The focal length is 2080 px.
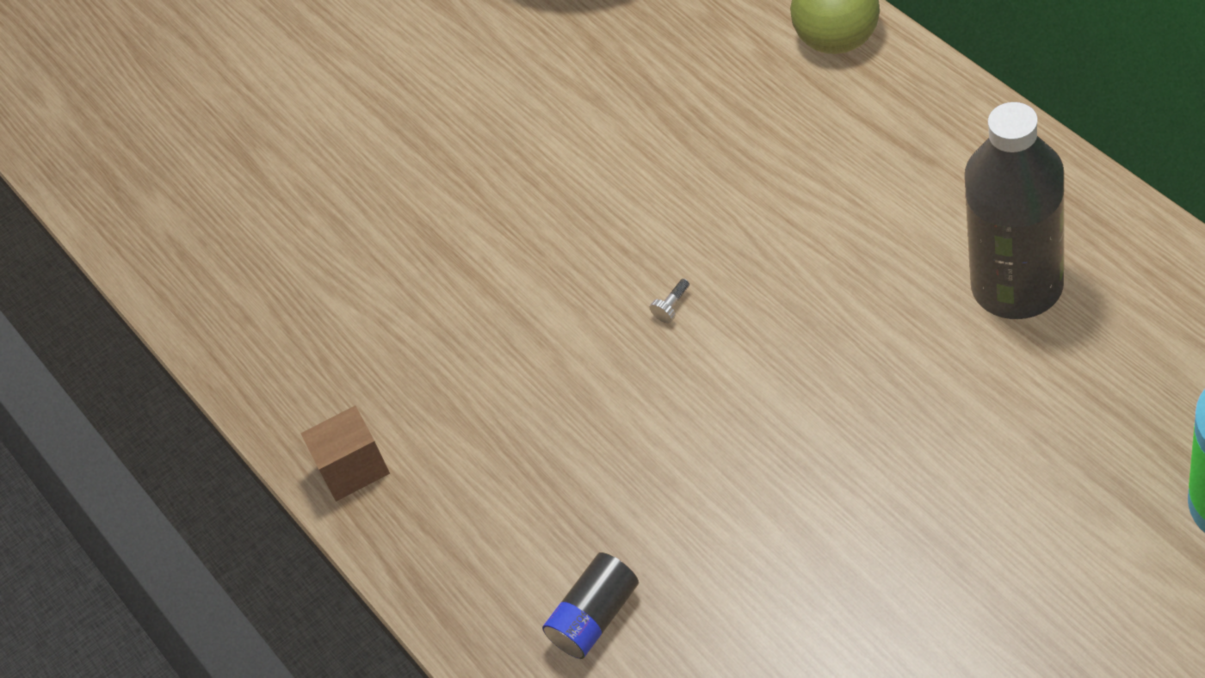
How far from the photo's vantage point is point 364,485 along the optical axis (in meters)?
1.427

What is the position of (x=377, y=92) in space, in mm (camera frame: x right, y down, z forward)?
(-178, -196, 1651)

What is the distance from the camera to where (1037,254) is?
1361 millimetres

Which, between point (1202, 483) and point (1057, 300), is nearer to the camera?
point (1202, 483)

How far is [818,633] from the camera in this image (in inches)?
51.24

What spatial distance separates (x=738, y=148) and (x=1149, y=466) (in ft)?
1.311

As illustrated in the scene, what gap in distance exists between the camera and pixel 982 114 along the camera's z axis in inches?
60.15

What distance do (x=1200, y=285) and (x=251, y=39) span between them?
78.6 centimetres

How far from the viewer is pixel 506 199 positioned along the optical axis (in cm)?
156.0

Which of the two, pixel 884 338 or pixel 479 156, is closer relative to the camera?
pixel 884 338

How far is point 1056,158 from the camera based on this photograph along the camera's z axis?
1.332 m

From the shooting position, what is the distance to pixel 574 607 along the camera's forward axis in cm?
130.5

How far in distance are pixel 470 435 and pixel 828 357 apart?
0.252 meters

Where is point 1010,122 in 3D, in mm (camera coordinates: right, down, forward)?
(255, -135, 1300)

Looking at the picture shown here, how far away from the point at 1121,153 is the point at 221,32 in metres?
0.920

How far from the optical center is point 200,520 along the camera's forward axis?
7.193 feet

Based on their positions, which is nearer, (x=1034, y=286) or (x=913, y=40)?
(x=1034, y=286)
